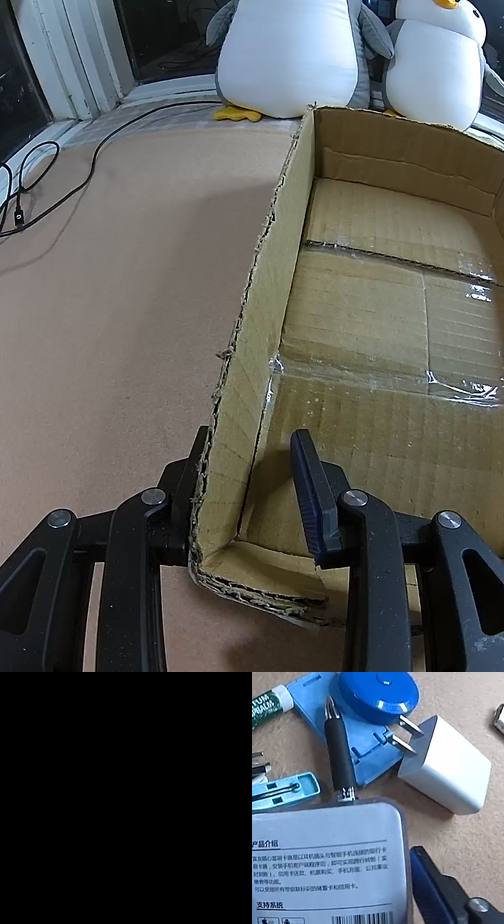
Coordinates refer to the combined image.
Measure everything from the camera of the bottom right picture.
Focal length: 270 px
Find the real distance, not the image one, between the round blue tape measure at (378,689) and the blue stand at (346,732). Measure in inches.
roughly 1.3 in

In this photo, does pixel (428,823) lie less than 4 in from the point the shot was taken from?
nope

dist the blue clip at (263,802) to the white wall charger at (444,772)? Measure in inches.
roughly 3.3 in

